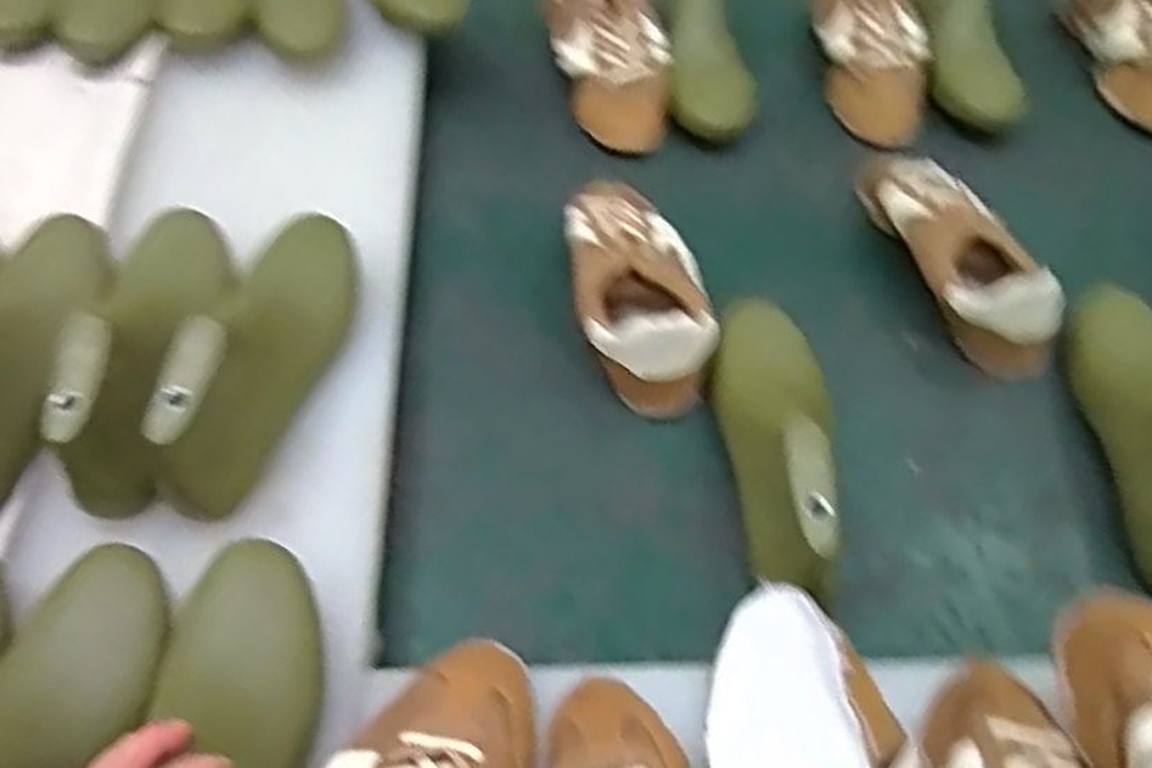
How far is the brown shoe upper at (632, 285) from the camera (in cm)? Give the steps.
Opposite edges: (595, 181), (678, 417)
Actual size ~ 19.5 cm
Size in the image = sqrt((678 - 595)**2 + (417 - 181)**2) = 250 px
Focal length ~ 930 px
Depth = focal length * actual size / size in the image = 930 * 19.5 / 250 = 72.5 cm
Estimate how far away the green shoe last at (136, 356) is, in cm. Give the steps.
Opposite edges: (192, 210), (81, 507)
Actual size ~ 21.2 cm
Size in the image = sqrt((192 - 81)**2 + (507 - 210)**2) = 317 px
Depth = focal length * actual size / size in the image = 930 * 21.2 / 317 = 62.2 cm
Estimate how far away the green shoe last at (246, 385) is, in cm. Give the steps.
Opposite edges: (341, 225), (173, 507)
Actual size ~ 22.1 cm
Size in the image = sqrt((341 - 173)**2 + (507 - 225)**2) = 328 px
Depth = focal length * actual size / size in the image = 930 * 22.1 / 328 = 62.7 cm
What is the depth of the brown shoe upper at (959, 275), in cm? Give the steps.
Opposite edges: (888, 156), (1036, 374)
Actual size ~ 21.5 cm
Size in the image = sqrt((1036 - 888)**2 + (374 - 156)**2) = 263 px
Depth = focal length * actual size / size in the image = 930 * 21.5 / 263 = 76.0 cm
